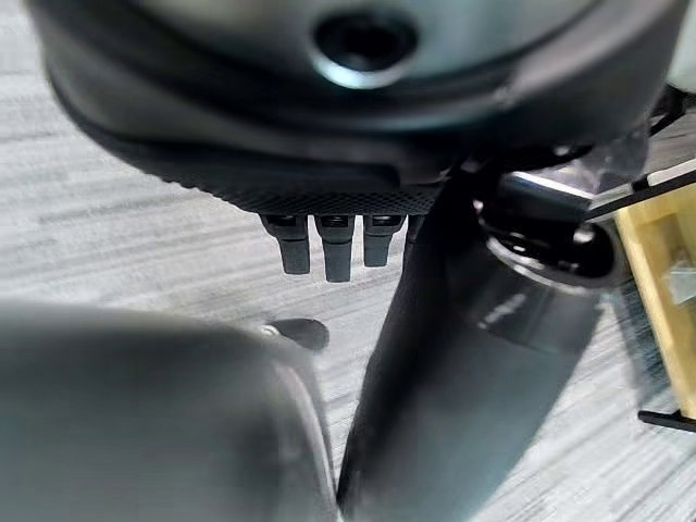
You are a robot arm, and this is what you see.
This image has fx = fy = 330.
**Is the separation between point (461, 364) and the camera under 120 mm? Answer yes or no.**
Yes.

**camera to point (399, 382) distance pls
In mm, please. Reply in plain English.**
Point (399, 382) lies at roughly 71 mm from the camera.

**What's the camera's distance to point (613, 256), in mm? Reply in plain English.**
Measured from the camera, point (613, 256) is 57 mm away.

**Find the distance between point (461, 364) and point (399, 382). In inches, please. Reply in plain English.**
Measured in 3D, the distance from point (461, 364) to point (399, 382) is 0.6 in.

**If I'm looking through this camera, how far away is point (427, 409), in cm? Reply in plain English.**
The camera sees point (427, 409) at a depth of 6.8 cm.

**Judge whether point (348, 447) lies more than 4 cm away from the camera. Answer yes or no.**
Yes.

